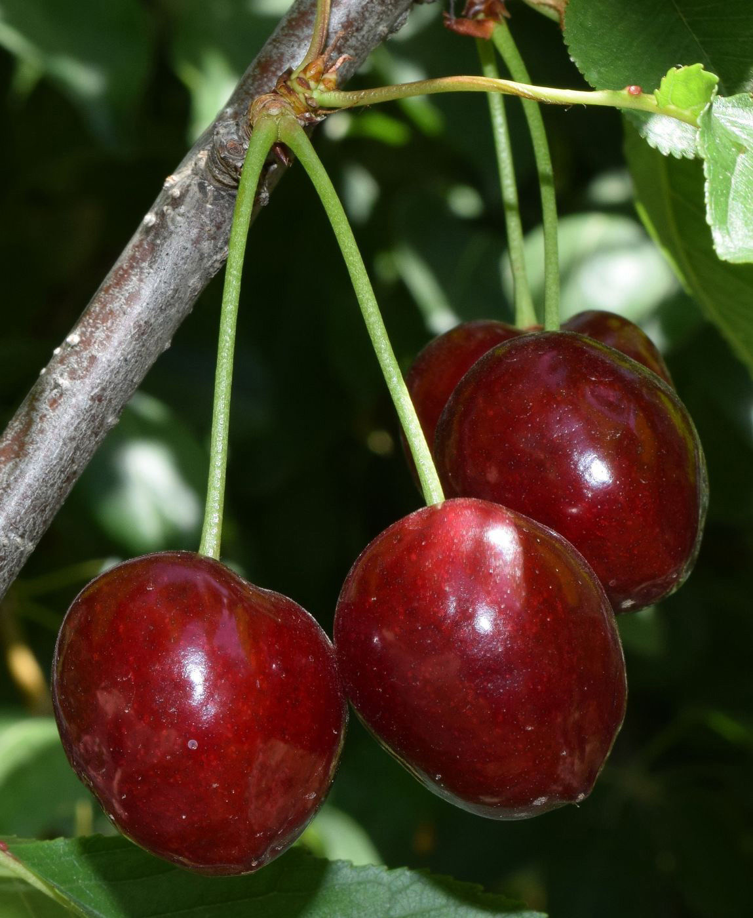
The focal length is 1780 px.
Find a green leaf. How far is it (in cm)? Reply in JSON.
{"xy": [687, 89], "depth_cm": 13.9}
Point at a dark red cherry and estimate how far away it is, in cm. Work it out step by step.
Position in the image: (483, 656)
Edge pixels: (398, 521), (574, 802)
Apparent size = √((574 − 398)² + (802 − 521)²) = 332 px
Real size ≈ 2.6 cm
Distance = focal length × real size ÷ apparent size = 1780 × 2.6 ÷ 332 = 13.9 cm
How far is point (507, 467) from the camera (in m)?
0.15
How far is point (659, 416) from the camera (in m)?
0.15
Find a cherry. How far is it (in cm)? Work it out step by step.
Position in the image: (198, 709)
Edge pixels: (116, 568), (278, 852)
Apparent size = √((278 − 116)² + (852 − 568)²) = 327 px
Real size ≈ 2.6 cm
Distance = focal length × real size ÷ apparent size = 1780 × 2.6 ÷ 327 = 14.2 cm
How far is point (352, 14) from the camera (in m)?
0.16
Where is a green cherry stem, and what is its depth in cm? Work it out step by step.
Position in the image: (229, 330)
Edge pixels: (206, 551), (257, 121)
Apparent size = √((257 − 206)² + (551 − 121)²) = 433 px
Real size ≈ 3.6 cm
Distance = focal length × real size ÷ apparent size = 1780 × 3.6 ÷ 433 = 14.8 cm
